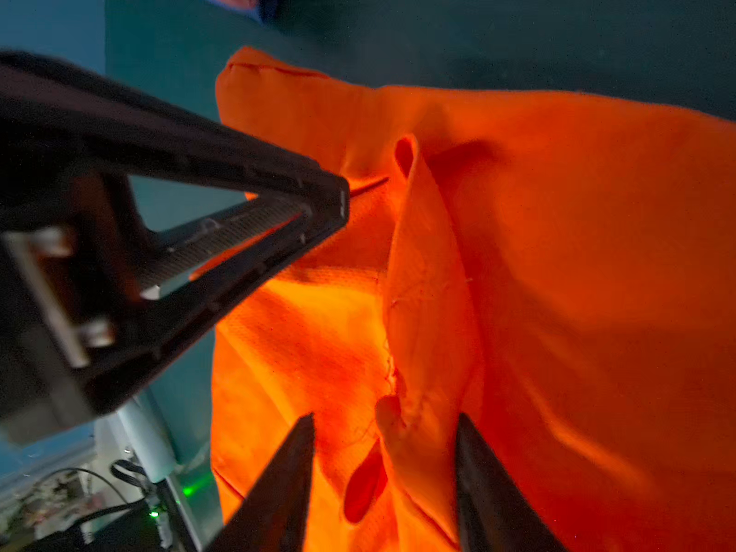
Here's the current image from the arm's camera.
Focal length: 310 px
Pick the nearer of the spot at (x=283, y=513) and the spot at (x=334, y=215).
[a] the spot at (x=283, y=513)
[b] the spot at (x=334, y=215)
Answer: [a]
Pick the nearer of the spot at (x=215, y=185) and the spot at (x=460, y=375).
[a] the spot at (x=460, y=375)
[b] the spot at (x=215, y=185)
Answer: [b]
Estimate the distance between the camera and the spot at (x=634, y=34).
[a] 331mm
[b] 128mm
[c] 79mm
[d] 205mm
Answer: [c]
Depth estimate for the spot at (x=416, y=298), please.
[a] 461mm
[b] 171mm
[c] 281mm
[d] 104mm
Answer: [d]
